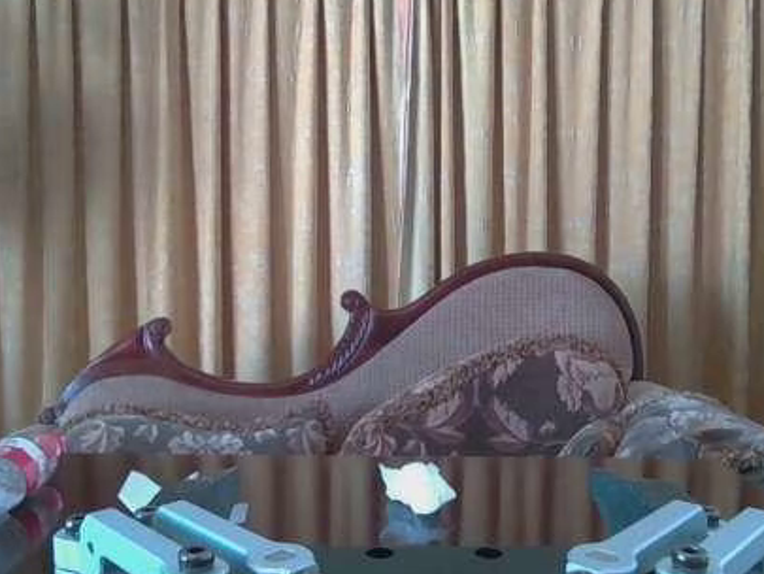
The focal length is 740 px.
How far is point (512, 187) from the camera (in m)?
2.66
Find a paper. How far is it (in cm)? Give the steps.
Position in the image: (415, 486)
Edges: (385, 489), (453, 489)
Apparent size = 453 - 385 = 68 px
Real size ≈ 6.9 cm
Distance = focal length × real size / apparent size = 740 × 6.9 / 68 = 75.1 cm
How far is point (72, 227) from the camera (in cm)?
266.5
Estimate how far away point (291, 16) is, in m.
2.59
